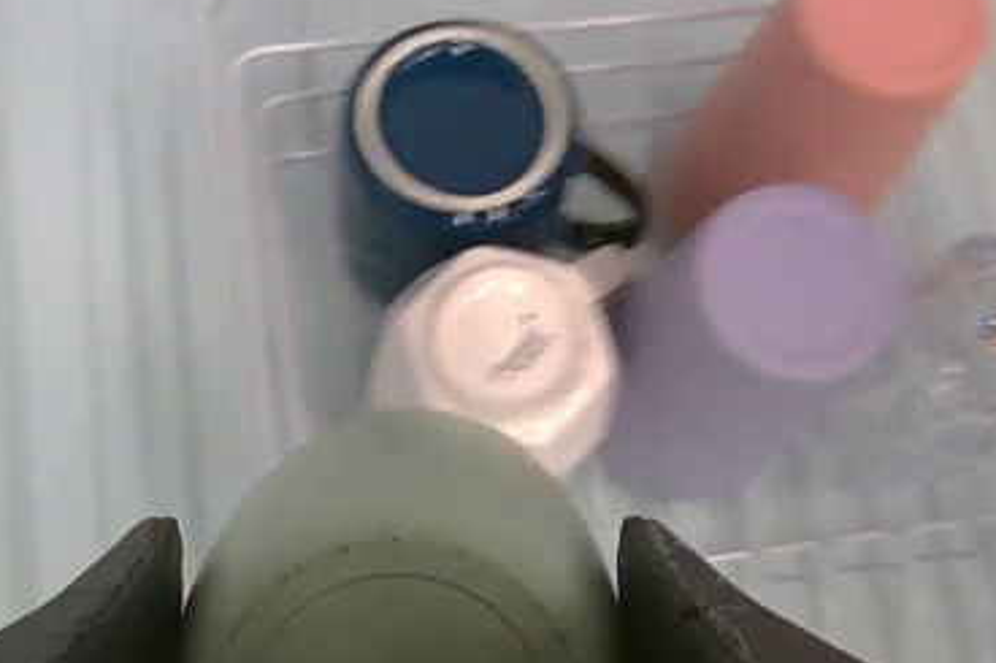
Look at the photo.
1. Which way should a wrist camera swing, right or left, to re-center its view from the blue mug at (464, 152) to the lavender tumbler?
right
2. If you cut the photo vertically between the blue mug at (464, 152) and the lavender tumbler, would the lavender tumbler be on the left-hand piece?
no
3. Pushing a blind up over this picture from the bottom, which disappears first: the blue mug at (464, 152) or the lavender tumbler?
the lavender tumbler
